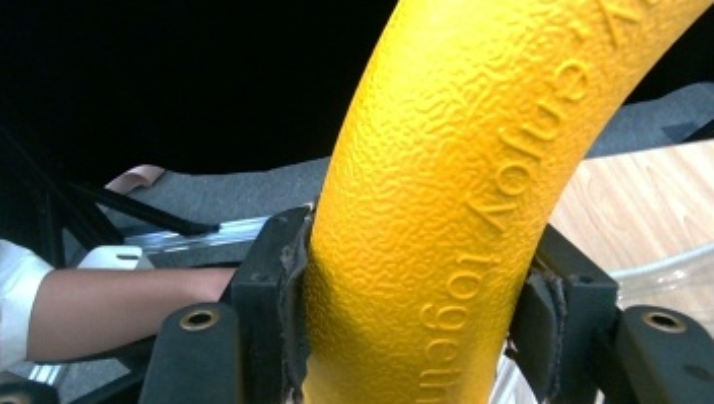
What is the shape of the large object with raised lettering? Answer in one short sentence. It is a thick, curved tube shape, like part of a ring.
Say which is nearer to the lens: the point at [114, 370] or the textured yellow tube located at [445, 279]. The textured yellow tube located at [445, 279] is closer.
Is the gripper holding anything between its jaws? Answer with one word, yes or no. Yes
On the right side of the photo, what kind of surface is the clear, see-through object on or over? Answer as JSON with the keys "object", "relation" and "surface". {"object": "clear object", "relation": "on or over", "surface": "light wood-grain surface"}
